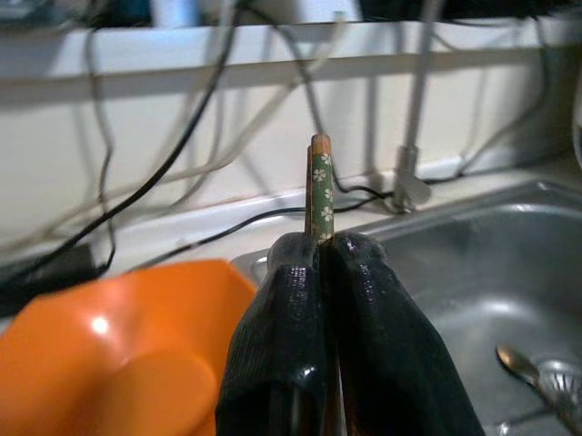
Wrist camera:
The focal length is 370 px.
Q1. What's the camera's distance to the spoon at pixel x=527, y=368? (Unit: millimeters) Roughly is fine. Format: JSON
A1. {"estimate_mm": 514}

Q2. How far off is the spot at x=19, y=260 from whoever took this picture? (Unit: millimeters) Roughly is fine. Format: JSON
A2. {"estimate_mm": 384}

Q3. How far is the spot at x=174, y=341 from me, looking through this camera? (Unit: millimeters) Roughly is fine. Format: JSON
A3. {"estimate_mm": 317}

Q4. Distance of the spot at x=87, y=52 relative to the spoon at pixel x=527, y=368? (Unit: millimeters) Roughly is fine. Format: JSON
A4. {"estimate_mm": 658}

